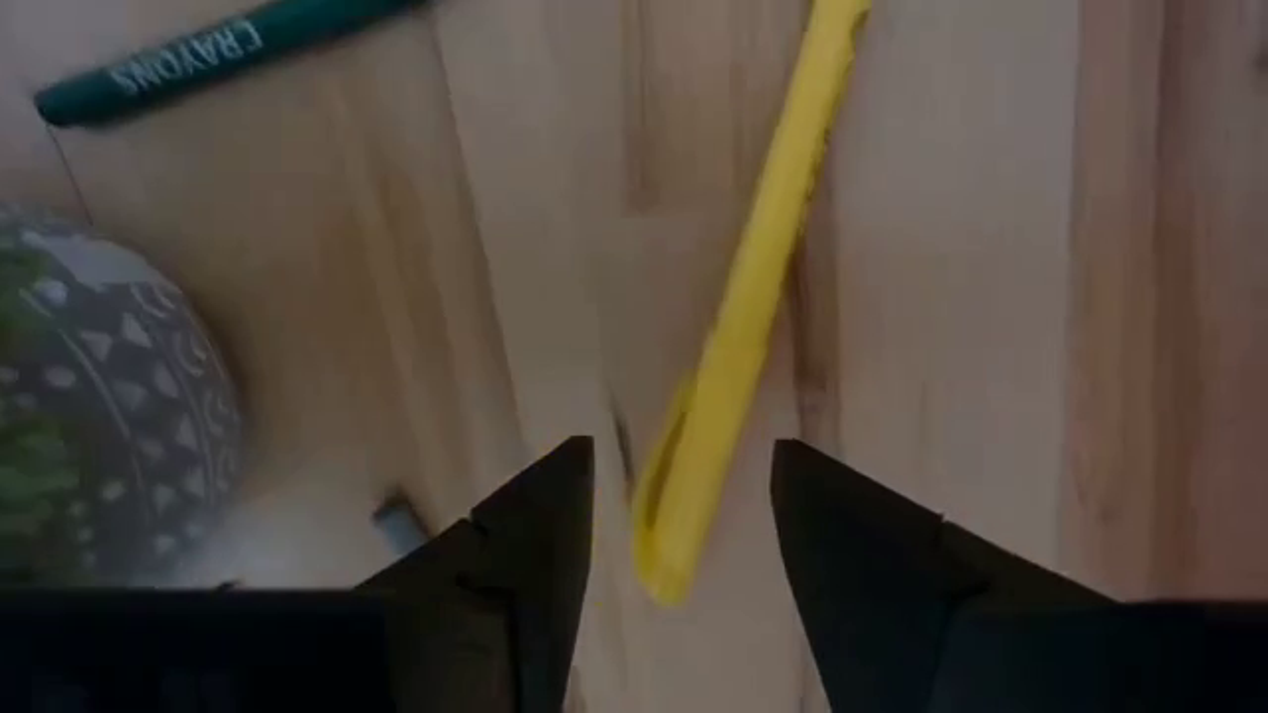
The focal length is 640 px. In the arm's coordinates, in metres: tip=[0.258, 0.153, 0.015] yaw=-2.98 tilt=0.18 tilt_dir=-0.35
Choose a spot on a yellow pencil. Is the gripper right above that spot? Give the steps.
Yellow pencil: at (743, 319)
Spot straight below the gripper: (702, 445)
Offset right in the image ≈ 0.007 m
Offset up in the image ≈ 0.023 m
Image right, in the arm's axes = (cos(yaw), sin(yaw)) = (cos(-2.98), sin(-2.98)) = (-0.987, -0.161)
Image up, in the arm's axes = (-sin(yaw), cos(yaw)) = (0.161, -0.987)
Move = offset right × image right + offset up × image up = 0.007 × (-0.987, -0.161) + 0.023 × (0.161, -0.987) = (-0.003, -0.024) m
Goal = tip + move = (0.258, 0.153) + (-0.003, -0.024) = (0.255, 0.129) m
Length of the move = √((-0.003)² + (-0.024)²) = 0.024 m
Lined up (within 0.02 m)? 0.024 ≥ 0.02, so no
